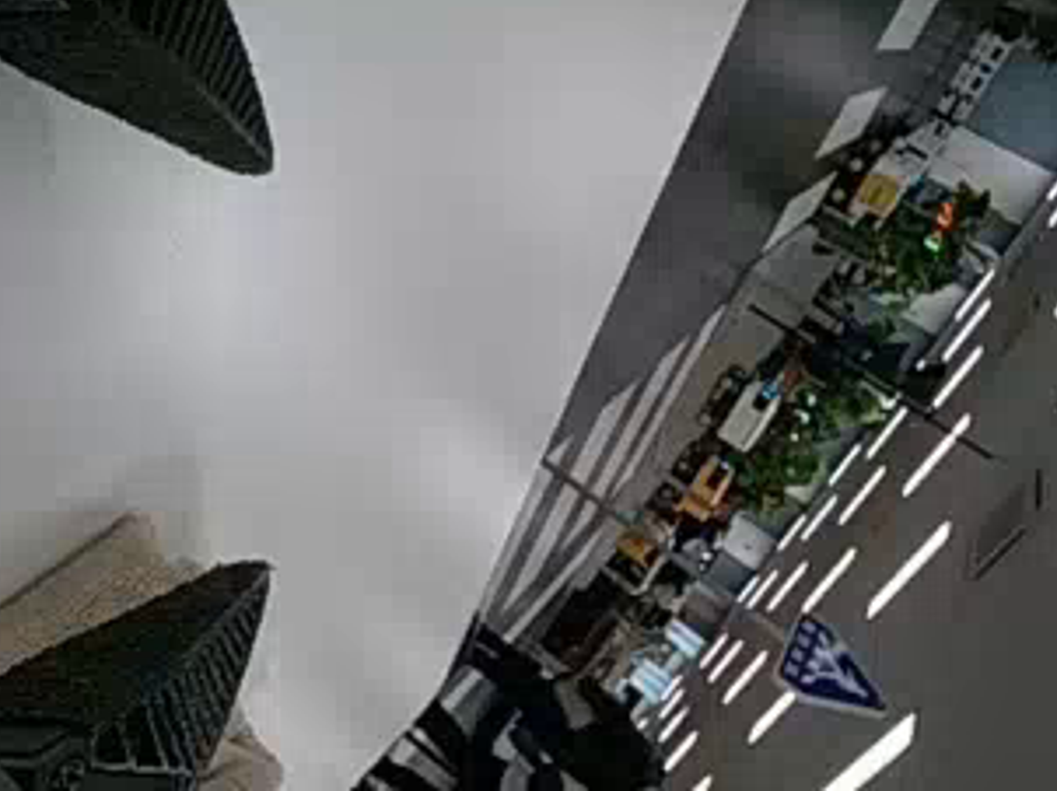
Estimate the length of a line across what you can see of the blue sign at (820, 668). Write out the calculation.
True span ≈ 44.6 cm
Edge pixels: (791, 639), (868, 716)
Span in the image = sqrt((868 - 791)^2 + (716 - 639)^2) = 109 px
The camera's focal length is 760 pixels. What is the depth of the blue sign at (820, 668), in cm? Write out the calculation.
Distance from the camera = focal length * true span / span in the image = 760 * 44.6 / 109 = 311.0 cm
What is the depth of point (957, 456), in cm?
660.7
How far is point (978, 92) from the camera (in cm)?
789.8
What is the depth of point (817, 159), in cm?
587.1
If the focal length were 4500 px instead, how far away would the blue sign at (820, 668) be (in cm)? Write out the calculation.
Distance from the camera = focal length * true span / span in the image = 4500 * 44.6 / 109 = 1841.3 cm
